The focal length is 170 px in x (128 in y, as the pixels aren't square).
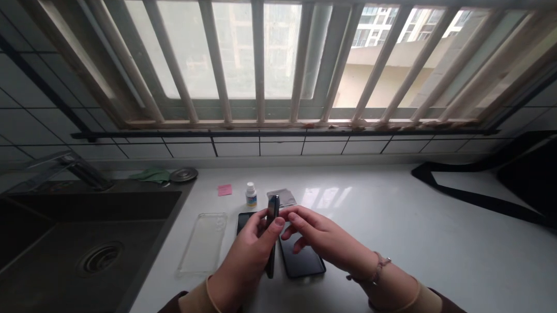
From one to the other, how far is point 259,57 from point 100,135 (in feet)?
1.764

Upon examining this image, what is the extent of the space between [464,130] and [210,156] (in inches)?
34.39

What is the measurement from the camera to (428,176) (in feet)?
1.964

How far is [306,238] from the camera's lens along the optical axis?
271 millimetres

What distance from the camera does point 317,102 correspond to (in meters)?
0.583

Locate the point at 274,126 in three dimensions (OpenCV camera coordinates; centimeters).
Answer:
(-1.3, -12.2, 50.9)

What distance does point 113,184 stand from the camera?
49.6 centimetres

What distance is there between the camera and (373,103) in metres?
1.812

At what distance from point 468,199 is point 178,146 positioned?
3.053ft

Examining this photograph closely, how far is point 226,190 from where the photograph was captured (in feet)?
1.634

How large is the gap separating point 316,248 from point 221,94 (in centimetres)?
49.0

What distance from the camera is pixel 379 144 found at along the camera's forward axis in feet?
2.048

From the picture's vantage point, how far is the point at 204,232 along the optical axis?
1.265ft

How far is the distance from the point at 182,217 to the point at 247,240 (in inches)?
9.45

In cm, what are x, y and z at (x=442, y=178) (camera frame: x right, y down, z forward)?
(52.0, 9.1, 55.9)

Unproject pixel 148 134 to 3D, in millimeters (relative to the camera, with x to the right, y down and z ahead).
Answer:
(-399, -90, 484)

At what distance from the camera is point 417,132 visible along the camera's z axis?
58.0cm

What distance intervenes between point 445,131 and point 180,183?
92.0 centimetres
